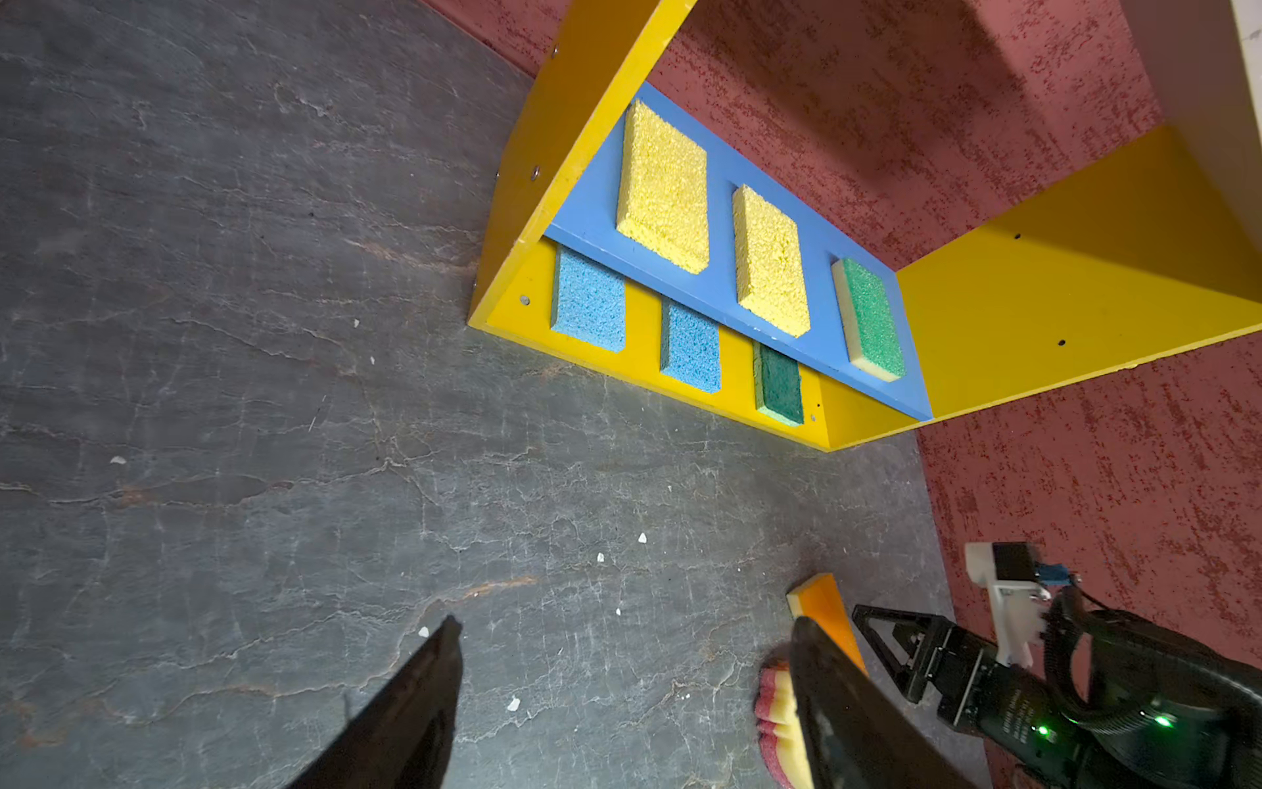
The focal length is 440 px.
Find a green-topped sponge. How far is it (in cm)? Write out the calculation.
Pixel: (874, 346)
Opposite edges: (852, 260), (882, 380)
Size in pixels = sqrt((882 - 852)^2 + (380 - 260)^2) = 124 px
Physical size ≈ 12.4 cm
Depth = focal length * physical size / size in pixels = 440 * 12.4 / 124 = 44.0 cm
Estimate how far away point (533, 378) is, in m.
0.40
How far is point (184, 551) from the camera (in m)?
0.24
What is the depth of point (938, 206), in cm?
67.7
